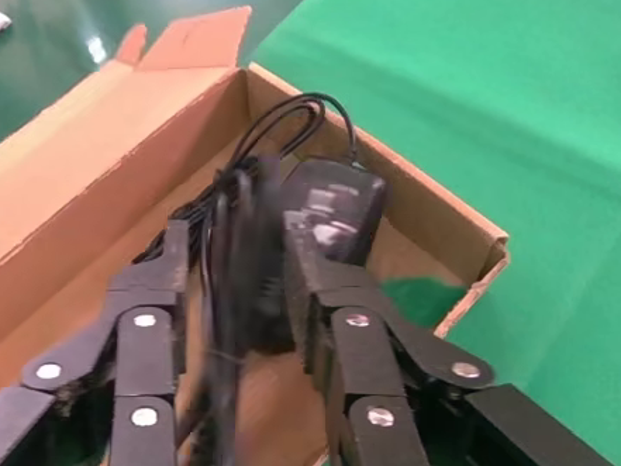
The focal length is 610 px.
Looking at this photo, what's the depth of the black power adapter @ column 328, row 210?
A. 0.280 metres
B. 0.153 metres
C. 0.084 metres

A

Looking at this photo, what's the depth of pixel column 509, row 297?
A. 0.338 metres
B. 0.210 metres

A

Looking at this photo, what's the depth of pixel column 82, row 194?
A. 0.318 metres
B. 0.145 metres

A

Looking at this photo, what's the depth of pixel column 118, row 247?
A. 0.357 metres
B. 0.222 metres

A

